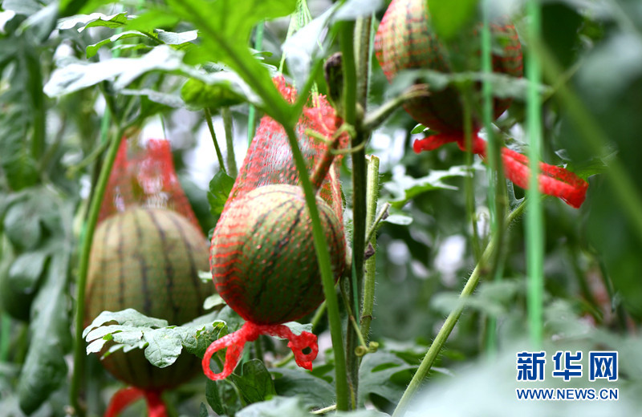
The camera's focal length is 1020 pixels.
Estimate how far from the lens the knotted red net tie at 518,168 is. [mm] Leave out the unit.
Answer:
941
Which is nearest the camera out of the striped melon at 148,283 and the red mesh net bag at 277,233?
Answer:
red mesh net bag
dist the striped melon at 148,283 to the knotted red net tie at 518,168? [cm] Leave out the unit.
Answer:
60
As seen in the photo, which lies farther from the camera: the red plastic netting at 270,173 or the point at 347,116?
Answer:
red plastic netting at 270,173
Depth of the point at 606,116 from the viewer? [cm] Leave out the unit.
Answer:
73
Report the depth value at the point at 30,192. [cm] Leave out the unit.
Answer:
171
